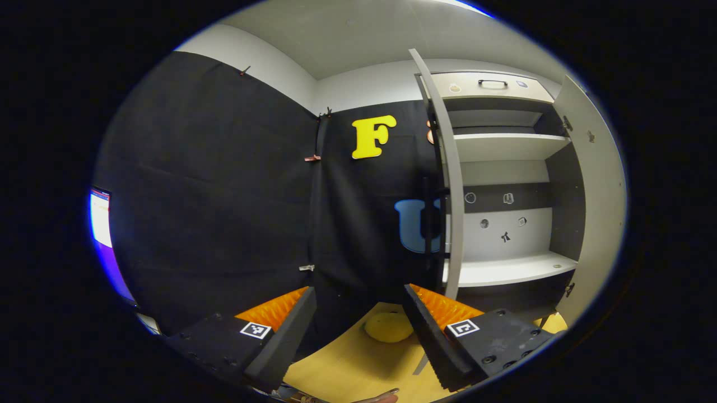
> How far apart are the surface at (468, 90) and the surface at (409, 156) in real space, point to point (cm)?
65.0 cm
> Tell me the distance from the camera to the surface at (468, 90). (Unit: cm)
39.2 cm
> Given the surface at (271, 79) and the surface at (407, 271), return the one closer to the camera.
The surface at (407, 271)
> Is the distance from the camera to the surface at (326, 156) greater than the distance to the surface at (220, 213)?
Yes
